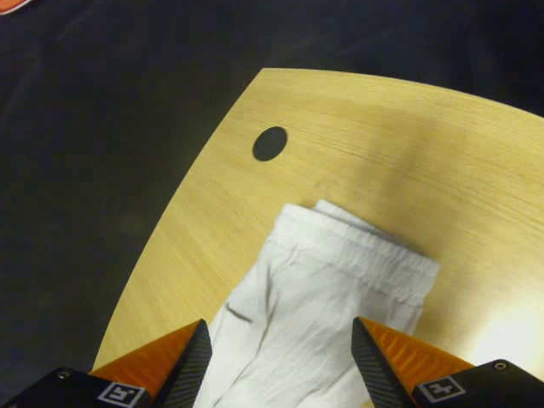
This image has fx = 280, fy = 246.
Checking: how far is the point at (76,345) from my camera right now?
a) 42.3 cm
b) 88.1 cm
a
At what distance from the camera does the point at (385,119) appear?
a) 51.3 cm
b) 28.0 cm
c) 172.0 cm
d) 93.9 cm
b
Camera distance of the point at (100,94)?
a) 66.5 cm
b) 31.0 cm
b
Who is nearer to the camera, the point at (443,254) or the point at (441,74)?
a) the point at (441,74)
b) the point at (443,254)
b
Where along the depth axis is the point at (420,63), counting from the camera?
a) 22.1 cm
b) 47.6 cm
c) 220.3 cm
d) 102.4 cm
b
Tell me the distance from the viewpoint to the point at (314,124).
a) 33.7 cm
b) 66.5 cm
a
